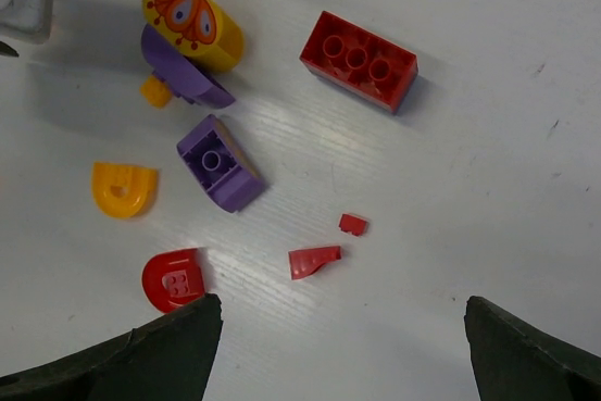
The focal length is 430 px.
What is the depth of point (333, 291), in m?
0.293
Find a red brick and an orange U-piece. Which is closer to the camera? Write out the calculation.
Red brick: pixel (359, 61), depth: about 25.9 cm
Orange U-piece: pixel (123, 189), depth: about 31.4 cm
Comparison: 25.9 < 31.4
Closer: red brick
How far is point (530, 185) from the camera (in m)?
0.264
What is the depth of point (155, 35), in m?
0.274
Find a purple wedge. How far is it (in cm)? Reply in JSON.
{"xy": [220, 162], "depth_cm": 28.0}
